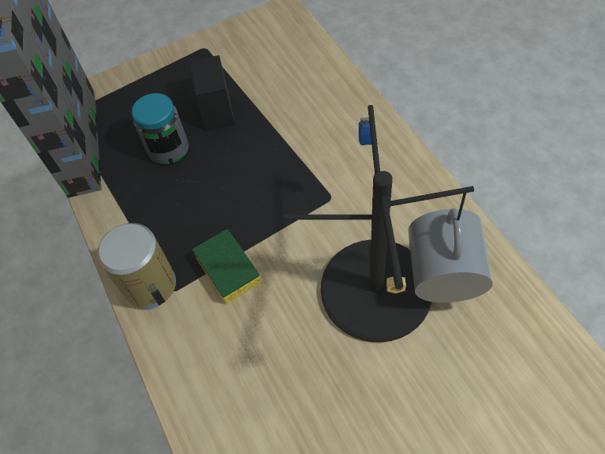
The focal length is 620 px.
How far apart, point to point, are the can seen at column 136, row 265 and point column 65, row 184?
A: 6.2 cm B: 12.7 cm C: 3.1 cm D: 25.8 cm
D

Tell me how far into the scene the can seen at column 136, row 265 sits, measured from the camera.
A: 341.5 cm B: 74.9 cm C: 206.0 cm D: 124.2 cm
B

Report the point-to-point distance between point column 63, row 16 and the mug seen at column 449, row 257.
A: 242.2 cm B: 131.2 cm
A

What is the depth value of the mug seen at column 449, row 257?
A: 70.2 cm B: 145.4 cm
A

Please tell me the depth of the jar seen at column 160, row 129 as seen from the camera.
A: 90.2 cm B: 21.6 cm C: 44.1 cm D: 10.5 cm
A

